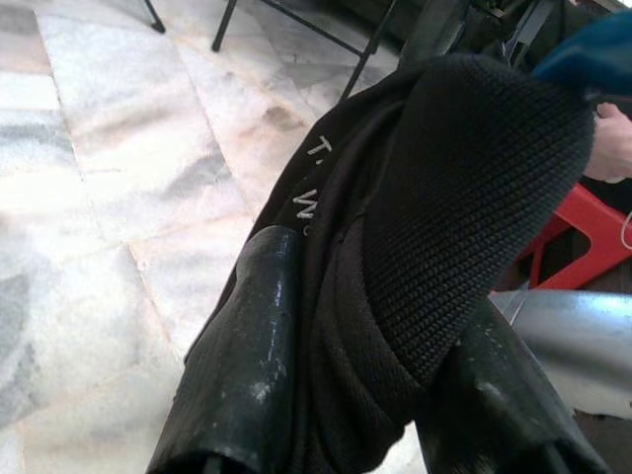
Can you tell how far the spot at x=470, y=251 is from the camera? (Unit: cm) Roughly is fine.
6
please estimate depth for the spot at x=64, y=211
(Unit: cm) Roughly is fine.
78
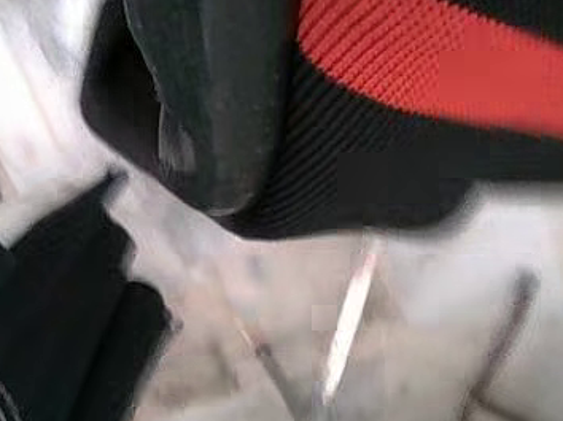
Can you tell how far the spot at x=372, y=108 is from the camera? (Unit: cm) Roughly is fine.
7
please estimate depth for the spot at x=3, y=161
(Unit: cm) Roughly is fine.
105
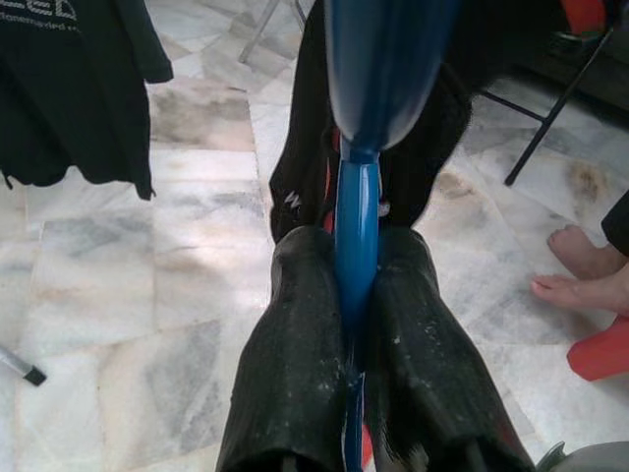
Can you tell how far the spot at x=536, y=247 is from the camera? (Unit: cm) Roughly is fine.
101
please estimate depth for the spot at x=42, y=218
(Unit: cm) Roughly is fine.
96
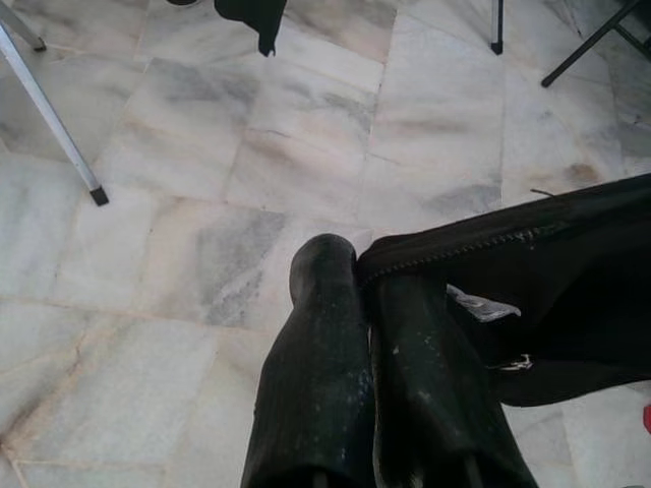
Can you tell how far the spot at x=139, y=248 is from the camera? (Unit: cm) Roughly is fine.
74
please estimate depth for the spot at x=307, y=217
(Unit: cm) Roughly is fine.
82
